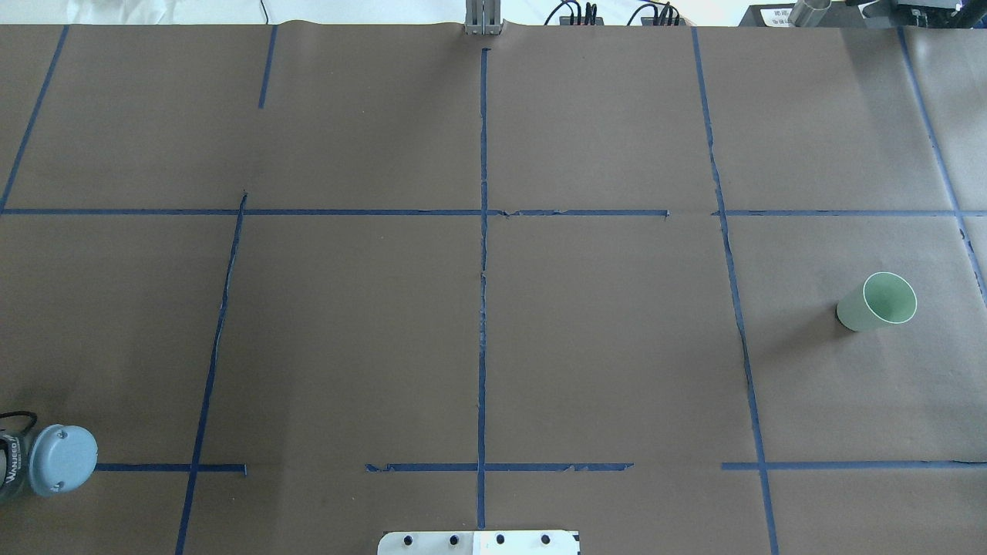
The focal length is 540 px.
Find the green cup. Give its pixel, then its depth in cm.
(885, 297), 80.6 cm
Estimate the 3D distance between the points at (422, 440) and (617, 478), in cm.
27.9
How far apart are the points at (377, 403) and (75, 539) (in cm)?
42.4
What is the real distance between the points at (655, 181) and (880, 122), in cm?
43.6
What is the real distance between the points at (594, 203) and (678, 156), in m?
0.181
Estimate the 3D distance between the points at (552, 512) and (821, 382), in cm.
44.4
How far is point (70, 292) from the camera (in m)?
0.844
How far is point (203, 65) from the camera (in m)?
1.000
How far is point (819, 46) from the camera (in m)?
1.026
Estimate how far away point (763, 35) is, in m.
1.032
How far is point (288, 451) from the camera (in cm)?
76.1
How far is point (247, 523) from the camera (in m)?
0.728
